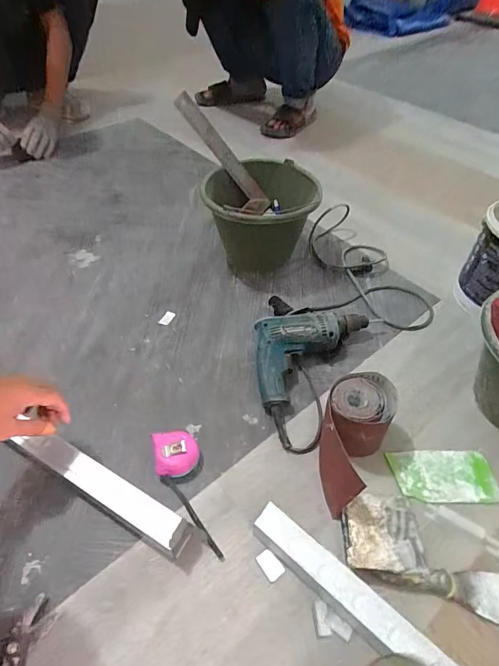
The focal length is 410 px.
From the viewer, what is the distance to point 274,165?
0.892m

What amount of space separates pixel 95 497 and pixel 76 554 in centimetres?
7.2

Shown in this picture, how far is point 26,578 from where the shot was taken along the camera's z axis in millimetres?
517

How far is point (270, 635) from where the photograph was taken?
48.5 centimetres

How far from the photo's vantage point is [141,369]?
74.2 cm

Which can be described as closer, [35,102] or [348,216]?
[348,216]

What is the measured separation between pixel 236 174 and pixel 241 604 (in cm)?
76.9

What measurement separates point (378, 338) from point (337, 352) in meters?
0.090

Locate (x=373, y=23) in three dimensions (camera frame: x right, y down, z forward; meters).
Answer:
(0.604, -1.507, 1.985)

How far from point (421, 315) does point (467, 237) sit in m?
0.222

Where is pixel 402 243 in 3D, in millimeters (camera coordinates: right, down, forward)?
(354, -208, 945)

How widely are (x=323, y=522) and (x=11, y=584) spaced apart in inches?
16.12

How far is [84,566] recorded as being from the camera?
528 millimetres

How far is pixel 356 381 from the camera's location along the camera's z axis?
1.983 feet

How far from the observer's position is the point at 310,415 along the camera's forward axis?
2.225 ft

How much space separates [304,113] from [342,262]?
2.207 feet

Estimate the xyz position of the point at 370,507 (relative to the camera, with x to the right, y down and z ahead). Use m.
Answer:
(0.168, 0.242, 0.571)

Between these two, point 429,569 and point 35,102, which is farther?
point 35,102

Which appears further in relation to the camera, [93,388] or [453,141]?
[453,141]

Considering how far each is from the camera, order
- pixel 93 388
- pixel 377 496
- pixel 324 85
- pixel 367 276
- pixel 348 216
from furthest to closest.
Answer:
pixel 324 85 → pixel 348 216 → pixel 367 276 → pixel 93 388 → pixel 377 496

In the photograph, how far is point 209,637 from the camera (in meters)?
0.485

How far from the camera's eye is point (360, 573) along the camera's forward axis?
0.506 m

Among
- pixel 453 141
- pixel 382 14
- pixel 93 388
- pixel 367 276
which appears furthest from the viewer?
pixel 382 14
